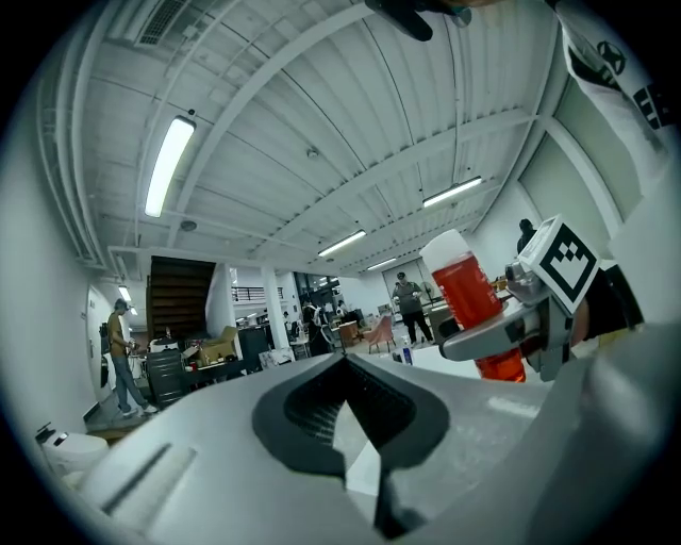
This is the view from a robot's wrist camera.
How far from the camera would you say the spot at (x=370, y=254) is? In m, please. ~5.06 metres.
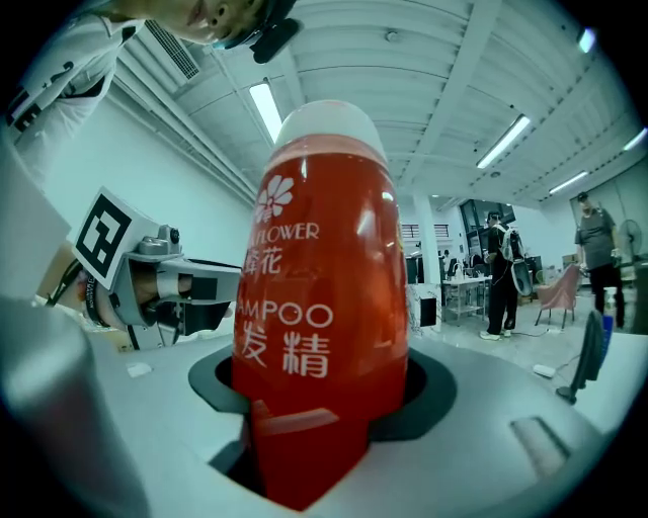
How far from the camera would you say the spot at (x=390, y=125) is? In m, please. ~1.54 metres.
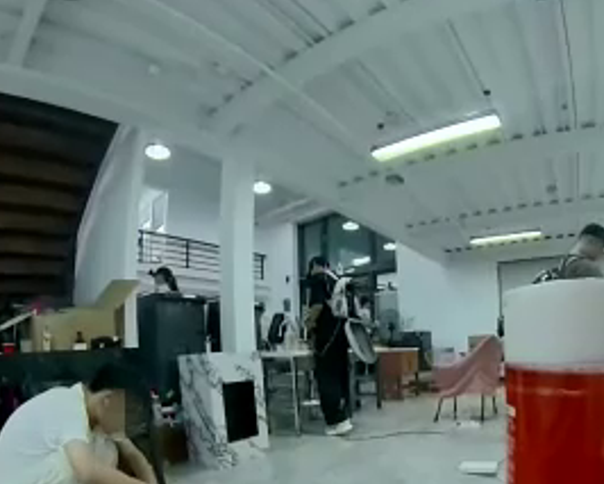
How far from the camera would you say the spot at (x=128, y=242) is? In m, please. ~2.72 metres.
